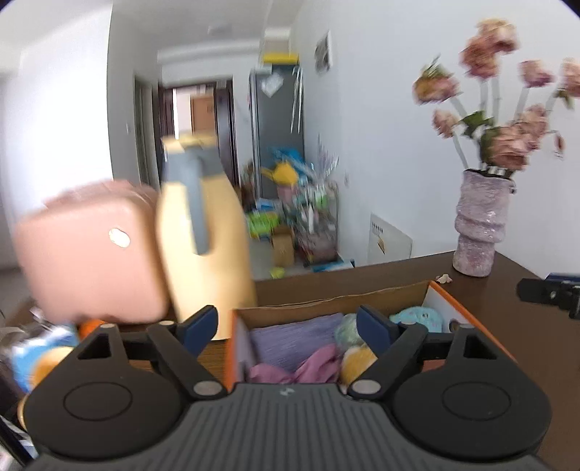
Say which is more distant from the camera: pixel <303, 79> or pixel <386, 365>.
Pixel <303, 79>
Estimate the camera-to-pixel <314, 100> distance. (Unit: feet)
7.6 feet
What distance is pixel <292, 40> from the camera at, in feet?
8.9 feet
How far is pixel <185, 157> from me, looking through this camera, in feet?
1.0 feet
